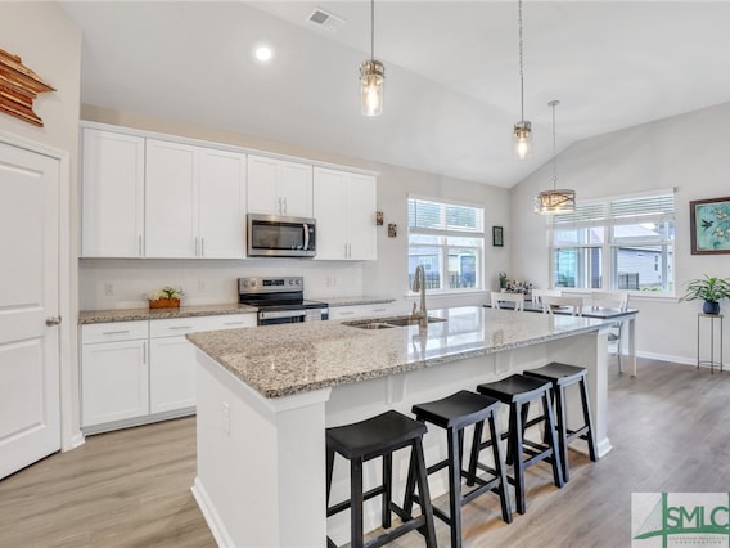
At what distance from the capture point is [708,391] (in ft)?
13.6

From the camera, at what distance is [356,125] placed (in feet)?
15.1

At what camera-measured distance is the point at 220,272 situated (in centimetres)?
406

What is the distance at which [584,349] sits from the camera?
9.40 ft

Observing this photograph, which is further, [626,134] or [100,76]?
[626,134]

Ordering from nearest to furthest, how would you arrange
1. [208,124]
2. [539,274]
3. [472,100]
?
1. [208,124]
2. [472,100]
3. [539,274]

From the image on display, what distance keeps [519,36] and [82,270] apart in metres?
4.36

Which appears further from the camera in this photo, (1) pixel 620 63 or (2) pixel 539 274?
(2) pixel 539 274

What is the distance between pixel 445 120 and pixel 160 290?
3.88 meters

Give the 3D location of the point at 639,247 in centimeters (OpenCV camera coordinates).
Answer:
(395, -38, 580)

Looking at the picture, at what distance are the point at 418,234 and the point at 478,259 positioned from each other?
1.51 m

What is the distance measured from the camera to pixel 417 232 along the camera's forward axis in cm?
587

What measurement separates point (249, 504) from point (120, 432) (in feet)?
6.92

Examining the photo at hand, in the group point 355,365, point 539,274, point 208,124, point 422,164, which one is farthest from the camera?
point 539,274

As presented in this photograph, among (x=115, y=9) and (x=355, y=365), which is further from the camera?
(x=115, y=9)

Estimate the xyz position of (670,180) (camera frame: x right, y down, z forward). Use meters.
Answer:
(4.08, -1.25, 5.39)

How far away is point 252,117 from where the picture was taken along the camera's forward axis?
4063 millimetres

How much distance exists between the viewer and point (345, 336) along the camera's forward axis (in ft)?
7.01

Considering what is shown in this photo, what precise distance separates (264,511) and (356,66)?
3.79 metres

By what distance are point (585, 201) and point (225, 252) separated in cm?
545

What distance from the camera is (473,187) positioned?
6664mm

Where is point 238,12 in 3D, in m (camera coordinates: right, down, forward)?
(-1.00, -2.05, 3.04)

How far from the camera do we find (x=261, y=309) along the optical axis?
3.66m
